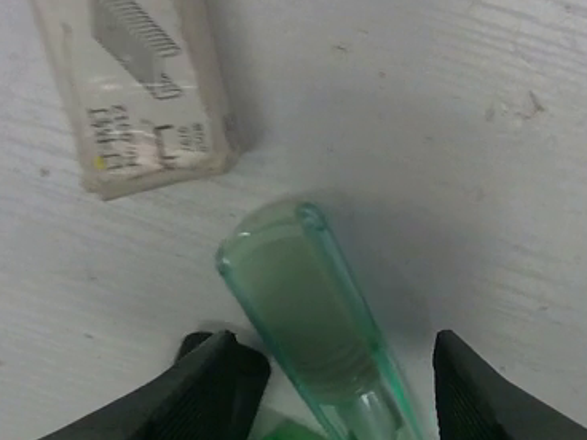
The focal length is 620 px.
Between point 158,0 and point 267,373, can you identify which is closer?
point 158,0

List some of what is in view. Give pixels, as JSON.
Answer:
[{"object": "clear green cap", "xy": [316, 337]}]

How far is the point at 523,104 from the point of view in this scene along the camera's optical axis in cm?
13.3

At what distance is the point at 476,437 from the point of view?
0.323 ft

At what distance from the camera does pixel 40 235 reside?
0.16 metres

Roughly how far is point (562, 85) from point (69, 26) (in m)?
0.10

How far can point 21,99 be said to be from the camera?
151mm

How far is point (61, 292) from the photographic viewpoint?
16.6cm

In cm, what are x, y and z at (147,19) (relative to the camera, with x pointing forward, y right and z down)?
(12.5, -2.7, -3.8)

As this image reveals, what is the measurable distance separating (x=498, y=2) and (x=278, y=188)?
0.204ft

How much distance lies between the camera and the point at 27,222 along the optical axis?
161 millimetres

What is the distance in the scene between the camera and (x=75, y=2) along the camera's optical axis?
0.13 meters

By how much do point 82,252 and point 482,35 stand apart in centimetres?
10.8

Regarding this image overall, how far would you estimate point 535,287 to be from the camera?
0.14 metres

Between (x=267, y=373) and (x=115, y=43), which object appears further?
(x=267, y=373)

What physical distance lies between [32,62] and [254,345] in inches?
3.28

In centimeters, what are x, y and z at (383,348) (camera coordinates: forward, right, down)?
(15.2, 2.3, 3.2)

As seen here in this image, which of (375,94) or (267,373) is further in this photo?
(267,373)
